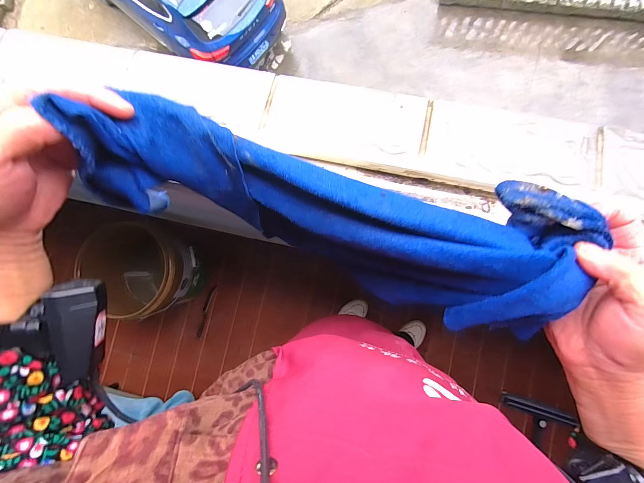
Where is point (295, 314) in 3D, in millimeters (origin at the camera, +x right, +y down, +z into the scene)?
(-108, 303, 1241)

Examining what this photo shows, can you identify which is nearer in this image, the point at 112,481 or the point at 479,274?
the point at 112,481

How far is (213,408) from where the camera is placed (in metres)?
0.23

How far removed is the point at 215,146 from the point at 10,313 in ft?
0.59

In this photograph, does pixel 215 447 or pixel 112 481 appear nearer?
pixel 112 481

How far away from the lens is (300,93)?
397mm

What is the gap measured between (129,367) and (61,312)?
132.4 centimetres

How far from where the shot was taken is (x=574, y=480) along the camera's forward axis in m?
0.20

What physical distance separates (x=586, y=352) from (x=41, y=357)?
382mm

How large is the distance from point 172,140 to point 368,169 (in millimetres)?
213

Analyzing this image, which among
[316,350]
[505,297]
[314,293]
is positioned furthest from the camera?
[314,293]

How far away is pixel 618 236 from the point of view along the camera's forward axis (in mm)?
212

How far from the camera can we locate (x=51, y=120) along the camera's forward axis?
170 millimetres

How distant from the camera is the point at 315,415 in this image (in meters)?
0.20

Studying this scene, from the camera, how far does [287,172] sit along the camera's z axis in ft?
0.73

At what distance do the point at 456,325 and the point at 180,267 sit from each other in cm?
96.9

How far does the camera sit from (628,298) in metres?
0.18

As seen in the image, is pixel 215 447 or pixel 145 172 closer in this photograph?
pixel 215 447

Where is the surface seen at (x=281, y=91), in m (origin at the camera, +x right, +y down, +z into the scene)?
(-0.054, -0.198, 0.397)

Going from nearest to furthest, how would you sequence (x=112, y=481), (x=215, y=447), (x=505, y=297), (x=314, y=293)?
1. (x=112, y=481)
2. (x=215, y=447)
3. (x=505, y=297)
4. (x=314, y=293)

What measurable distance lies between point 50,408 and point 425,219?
30.5 centimetres

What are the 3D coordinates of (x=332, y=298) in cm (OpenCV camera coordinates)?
(4.4, 23.1, 122.5)

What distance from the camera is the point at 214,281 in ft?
4.22
